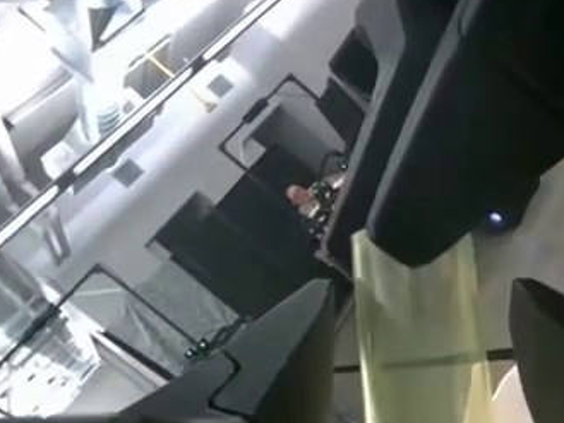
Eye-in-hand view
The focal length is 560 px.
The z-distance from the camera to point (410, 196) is 0.10 m.
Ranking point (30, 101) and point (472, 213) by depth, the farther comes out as point (30, 101).
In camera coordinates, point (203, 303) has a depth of 4.09 m.
